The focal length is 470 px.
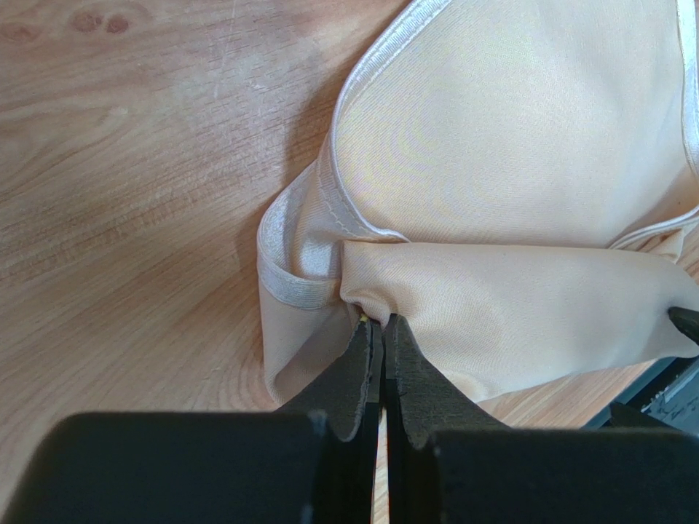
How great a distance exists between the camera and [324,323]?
149 mm

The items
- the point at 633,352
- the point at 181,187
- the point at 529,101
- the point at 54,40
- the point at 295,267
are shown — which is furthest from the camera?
the point at 633,352

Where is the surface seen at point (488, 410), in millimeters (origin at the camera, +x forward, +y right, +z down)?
(220, 66, 71)

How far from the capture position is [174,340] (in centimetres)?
12.9

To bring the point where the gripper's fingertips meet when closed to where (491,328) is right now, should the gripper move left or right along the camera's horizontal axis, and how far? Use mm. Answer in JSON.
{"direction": "right", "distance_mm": 38}

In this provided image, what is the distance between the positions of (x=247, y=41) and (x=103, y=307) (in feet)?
0.233

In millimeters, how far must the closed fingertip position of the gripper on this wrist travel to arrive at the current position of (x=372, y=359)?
45

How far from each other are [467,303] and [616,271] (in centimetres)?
8.6

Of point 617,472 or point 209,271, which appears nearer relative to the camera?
point 617,472

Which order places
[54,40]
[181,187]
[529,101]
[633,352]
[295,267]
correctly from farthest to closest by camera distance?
[633,352] > [529,101] > [295,267] > [181,187] > [54,40]

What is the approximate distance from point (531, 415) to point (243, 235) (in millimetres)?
193

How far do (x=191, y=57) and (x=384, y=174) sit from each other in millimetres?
61

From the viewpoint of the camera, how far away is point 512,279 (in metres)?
0.169

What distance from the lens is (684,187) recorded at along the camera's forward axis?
231mm

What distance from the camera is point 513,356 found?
0.166 meters

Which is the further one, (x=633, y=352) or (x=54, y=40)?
(x=633, y=352)

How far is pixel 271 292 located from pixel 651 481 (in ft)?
0.378

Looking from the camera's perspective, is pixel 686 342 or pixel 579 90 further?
pixel 686 342

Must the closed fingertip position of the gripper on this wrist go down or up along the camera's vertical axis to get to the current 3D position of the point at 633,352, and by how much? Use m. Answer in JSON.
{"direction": "down", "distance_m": 0.020}

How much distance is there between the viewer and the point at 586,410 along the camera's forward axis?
0.912 ft

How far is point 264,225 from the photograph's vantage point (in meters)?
0.128

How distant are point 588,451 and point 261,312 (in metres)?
0.115

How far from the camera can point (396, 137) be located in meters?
0.141

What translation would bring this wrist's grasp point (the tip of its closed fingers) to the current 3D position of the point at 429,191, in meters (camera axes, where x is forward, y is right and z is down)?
(0.006, 0.016, -0.044)

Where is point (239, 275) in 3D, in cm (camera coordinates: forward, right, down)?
(13.1, -3.0, 0.4)

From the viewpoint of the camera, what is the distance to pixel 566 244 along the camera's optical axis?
202 mm

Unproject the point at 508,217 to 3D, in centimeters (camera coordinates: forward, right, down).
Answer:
(17.8, 6.1, -1.7)
